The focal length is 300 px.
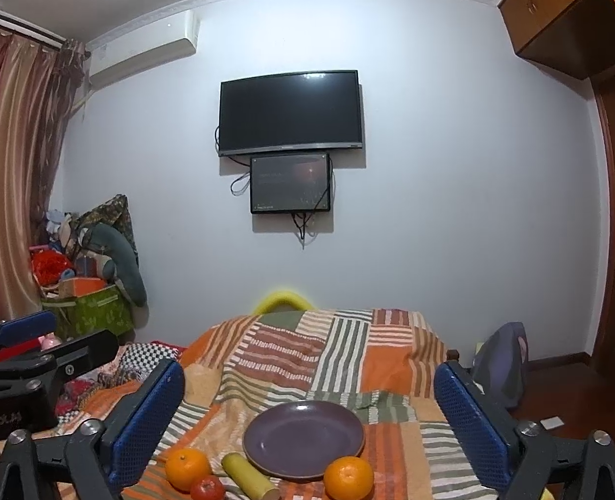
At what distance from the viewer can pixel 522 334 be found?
1213mm

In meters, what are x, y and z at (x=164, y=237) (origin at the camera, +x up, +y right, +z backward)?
(0.082, -0.813, -1.597)

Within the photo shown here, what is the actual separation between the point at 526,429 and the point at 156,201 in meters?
1.82

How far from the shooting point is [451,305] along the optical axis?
1468 millimetres

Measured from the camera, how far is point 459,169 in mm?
1403

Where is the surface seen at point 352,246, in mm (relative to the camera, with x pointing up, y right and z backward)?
(20, 225, -1499)

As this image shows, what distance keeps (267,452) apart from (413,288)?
1262 mm

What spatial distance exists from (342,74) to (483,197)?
3.171 ft

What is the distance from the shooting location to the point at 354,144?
54.47 inches

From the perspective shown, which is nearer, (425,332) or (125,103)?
(425,332)

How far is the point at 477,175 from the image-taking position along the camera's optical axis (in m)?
1.39

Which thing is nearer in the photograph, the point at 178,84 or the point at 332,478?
the point at 332,478

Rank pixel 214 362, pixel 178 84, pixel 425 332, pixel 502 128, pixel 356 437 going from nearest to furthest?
pixel 356 437, pixel 214 362, pixel 425 332, pixel 502 128, pixel 178 84

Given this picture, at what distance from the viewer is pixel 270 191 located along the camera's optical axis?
143.4 cm

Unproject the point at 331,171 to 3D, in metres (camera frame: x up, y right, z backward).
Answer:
(0.378, 0.113, -1.427)

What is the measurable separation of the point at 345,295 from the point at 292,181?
2.053 ft

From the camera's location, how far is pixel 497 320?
4.741 feet

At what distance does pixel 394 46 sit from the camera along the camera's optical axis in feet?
4.50

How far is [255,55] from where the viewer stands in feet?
4.78

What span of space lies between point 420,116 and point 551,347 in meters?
1.64

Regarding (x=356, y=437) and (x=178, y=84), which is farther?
(x=178, y=84)

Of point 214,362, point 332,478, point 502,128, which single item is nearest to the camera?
point 332,478

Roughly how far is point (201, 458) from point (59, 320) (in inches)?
59.45
